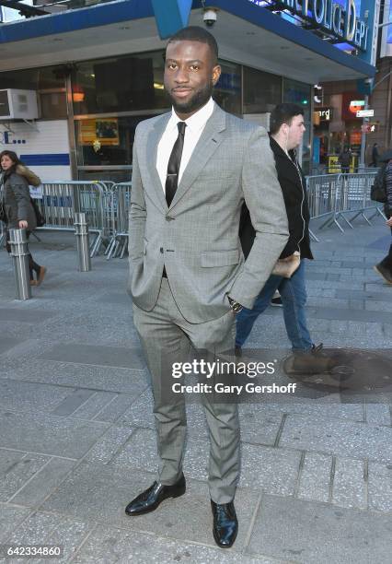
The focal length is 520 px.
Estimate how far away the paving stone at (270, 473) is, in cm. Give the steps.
Opposite edges: (241, 466), (298, 474)
True size: about 31.7 cm
Apparent size = sqrt((298 - 241)^2 + (474 - 466)^2) = 58 px
Distance = focal length * true size / apparent size = 520 * 31.7 / 58 = 284.2 cm
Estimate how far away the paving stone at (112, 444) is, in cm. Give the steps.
Opposite edges: (123, 425), (95, 462)
True size: about 28.0 cm
Apparent size = sqrt((123 - 95)^2 + (462 - 425)^2) = 46 px
Distance = focal length * true size / apparent size = 520 * 28.0 / 46 = 316.5 cm
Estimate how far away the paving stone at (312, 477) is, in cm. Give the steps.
Opposite edges: (318, 453), (312, 500)
True size: about 25.4 cm
Apparent size = sqrt((318 - 312)^2 + (500 - 453)^2) = 47 px
Distance = focal length * true size / apparent size = 520 * 25.4 / 47 = 281.0 cm
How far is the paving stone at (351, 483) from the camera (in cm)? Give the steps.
Opposite edges: (348, 458), (348, 508)
True size: about 26.3 cm
Apparent size = 508 - 458 = 50 px
Distance = focal length * true size / apparent size = 520 * 26.3 / 50 = 273.5 cm
